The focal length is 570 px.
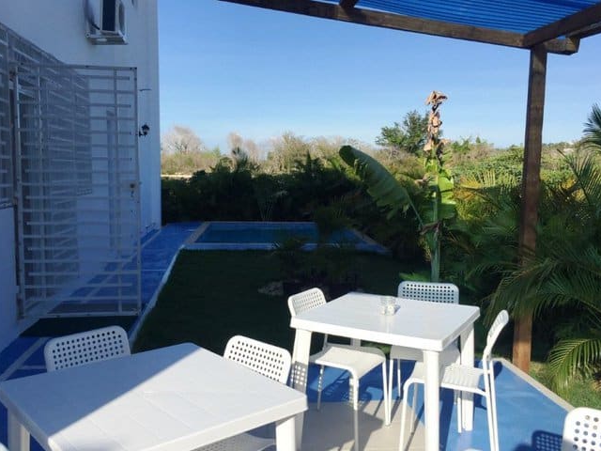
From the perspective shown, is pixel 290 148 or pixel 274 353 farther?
pixel 290 148

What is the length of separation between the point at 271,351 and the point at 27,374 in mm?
3137

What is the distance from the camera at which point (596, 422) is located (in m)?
2.40

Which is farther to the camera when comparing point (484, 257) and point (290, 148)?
point (290, 148)

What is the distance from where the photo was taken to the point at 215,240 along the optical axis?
54.5 ft

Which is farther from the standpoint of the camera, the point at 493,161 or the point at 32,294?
the point at 493,161

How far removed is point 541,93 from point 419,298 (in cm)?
233

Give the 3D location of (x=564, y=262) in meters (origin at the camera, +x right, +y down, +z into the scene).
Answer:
(2.31, 0.32, 5.04)

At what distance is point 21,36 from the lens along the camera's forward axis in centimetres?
665

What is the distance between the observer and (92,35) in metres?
9.61

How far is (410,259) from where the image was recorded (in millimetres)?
12991

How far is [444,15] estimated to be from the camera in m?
5.42

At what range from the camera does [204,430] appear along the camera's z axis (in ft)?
7.14

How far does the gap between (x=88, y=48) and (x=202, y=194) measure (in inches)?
403

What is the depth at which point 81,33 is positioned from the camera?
938cm

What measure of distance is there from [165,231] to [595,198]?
1355 centimetres

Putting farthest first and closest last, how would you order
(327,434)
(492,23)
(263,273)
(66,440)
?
(263,273), (492,23), (327,434), (66,440)

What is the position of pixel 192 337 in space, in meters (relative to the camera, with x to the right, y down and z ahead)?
(-1.24, 1.30, 6.57)

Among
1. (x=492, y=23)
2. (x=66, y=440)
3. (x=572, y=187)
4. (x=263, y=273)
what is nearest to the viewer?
(x=66, y=440)

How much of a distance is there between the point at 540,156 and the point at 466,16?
1548 millimetres

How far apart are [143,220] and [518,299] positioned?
12219mm

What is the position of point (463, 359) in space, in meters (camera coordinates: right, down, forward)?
(1.24, 1.02, 4.37)

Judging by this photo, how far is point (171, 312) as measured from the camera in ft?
25.6
